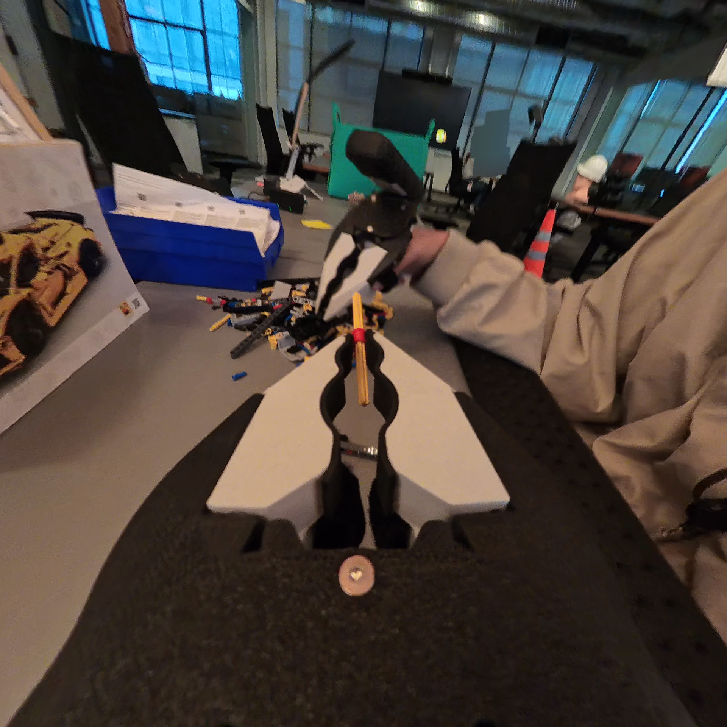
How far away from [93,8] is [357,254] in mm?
6887

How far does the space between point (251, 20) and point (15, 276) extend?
7.226 meters

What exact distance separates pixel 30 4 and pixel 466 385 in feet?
2.745

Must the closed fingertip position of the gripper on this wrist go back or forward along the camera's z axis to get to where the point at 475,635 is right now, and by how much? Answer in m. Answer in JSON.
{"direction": "back", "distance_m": 0.109}

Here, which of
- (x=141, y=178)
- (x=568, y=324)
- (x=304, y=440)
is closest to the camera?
(x=304, y=440)

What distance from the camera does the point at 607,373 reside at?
0.366 m

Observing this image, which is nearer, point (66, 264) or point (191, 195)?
point (66, 264)

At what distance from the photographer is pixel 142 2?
443.9cm

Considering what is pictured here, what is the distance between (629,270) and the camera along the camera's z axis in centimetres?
34.7

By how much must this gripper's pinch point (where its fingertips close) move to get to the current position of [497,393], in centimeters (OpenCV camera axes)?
(15.5, 5.0, 20.1)

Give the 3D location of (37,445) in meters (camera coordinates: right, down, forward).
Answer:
(-0.266, 0.067, 0.249)

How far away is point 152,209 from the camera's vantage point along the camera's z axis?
1.831ft

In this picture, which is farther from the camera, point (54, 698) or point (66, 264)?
point (66, 264)

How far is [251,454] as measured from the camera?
0.075 metres

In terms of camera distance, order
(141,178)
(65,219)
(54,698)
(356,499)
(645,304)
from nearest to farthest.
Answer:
(54,698) → (356,499) → (65,219) → (645,304) → (141,178)

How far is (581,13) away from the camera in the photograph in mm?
3918

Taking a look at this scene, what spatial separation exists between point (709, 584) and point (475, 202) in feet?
17.486

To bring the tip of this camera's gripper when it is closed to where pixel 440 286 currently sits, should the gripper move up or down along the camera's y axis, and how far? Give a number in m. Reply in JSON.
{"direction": "up", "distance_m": 0.088}

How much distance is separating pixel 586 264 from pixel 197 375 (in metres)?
3.791

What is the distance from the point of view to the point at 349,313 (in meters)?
0.455

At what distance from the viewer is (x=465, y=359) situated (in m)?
0.421

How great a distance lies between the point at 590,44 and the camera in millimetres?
4568

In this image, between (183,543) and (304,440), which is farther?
(304,440)

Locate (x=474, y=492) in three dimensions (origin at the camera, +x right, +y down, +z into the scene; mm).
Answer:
(24, 28, 67)

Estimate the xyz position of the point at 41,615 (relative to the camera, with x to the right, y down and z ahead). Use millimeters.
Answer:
(-180, 141, 170)

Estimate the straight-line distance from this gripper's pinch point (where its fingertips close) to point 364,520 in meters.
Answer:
0.161

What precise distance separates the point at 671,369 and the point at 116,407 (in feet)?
1.796
